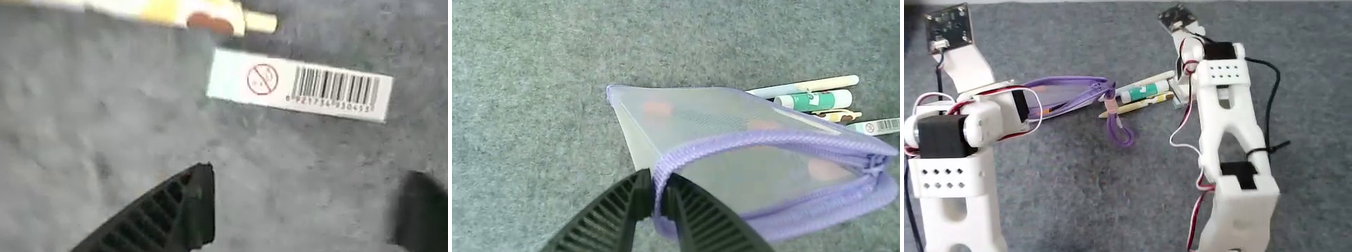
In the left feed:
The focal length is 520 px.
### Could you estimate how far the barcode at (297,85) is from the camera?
0.173 meters

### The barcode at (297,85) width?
0.011 meters

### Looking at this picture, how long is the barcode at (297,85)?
0.028 meters

